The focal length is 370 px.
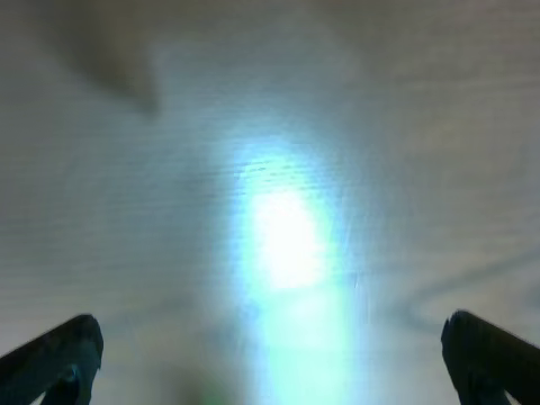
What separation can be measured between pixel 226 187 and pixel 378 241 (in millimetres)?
88

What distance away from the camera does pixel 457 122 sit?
164 mm

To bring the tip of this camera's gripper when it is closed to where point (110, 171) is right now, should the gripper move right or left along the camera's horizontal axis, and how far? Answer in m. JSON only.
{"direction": "left", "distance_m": 0.068}

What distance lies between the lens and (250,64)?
14.0cm

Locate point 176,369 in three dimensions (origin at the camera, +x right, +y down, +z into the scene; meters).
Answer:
(-0.060, 0.107, 0.232)

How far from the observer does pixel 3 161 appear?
149 mm

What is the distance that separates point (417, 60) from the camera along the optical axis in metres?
0.147

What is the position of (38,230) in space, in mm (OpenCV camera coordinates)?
(-106, 13, 168)

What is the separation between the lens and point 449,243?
20.3 cm

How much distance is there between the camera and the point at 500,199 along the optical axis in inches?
7.50

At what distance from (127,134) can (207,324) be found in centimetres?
12.0

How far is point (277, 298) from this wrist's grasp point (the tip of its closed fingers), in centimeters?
11.6

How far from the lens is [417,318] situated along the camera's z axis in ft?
0.771

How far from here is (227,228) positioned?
0.180 meters

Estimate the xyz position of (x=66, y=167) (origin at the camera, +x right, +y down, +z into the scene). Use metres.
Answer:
(-0.085, -0.015, 0.154)

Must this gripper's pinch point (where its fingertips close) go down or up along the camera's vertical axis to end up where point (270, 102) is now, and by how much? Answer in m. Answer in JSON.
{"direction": "up", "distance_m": 0.075}

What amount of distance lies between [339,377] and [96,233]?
192 mm

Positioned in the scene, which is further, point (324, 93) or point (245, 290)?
point (245, 290)

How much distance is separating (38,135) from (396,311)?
213 mm

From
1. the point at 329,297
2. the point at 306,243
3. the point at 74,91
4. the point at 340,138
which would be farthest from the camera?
the point at 329,297

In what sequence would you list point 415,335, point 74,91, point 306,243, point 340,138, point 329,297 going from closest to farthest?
point 74,91, point 340,138, point 306,243, point 329,297, point 415,335

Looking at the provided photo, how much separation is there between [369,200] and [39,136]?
148 mm

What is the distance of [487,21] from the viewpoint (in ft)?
0.466

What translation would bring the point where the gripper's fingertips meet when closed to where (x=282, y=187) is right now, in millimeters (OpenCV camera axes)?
(6, -41, 76)

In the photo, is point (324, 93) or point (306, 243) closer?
point (324, 93)

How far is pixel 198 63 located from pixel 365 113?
7.2cm
